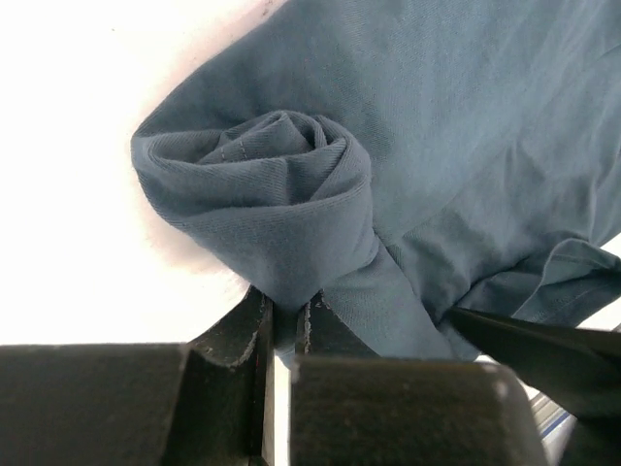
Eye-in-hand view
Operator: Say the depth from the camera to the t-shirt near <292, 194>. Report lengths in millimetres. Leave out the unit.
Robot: 116
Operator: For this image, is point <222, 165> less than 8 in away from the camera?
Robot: yes
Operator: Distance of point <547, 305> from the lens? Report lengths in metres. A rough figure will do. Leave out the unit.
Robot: 0.23
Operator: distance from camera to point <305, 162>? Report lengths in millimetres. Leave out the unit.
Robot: 115
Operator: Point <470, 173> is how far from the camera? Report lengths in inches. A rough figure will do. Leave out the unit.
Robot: 7
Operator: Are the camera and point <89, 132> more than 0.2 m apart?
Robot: no
